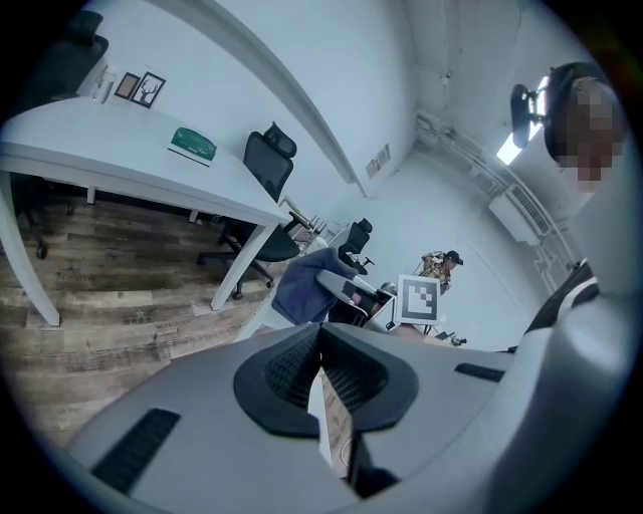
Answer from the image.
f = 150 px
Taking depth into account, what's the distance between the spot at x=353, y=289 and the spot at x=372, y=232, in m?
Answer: Close to 2.818 m.
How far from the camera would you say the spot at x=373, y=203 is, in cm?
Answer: I'd say 284.2 cm.
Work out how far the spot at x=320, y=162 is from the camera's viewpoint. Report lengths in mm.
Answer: The camera is 1689 mm from the spot at x=320, y=162.
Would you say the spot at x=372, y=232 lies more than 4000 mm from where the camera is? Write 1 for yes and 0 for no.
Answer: 0
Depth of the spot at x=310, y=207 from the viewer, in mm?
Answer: Its depth is about 2246 mm.
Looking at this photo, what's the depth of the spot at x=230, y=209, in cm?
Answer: That's 41.1 cm.
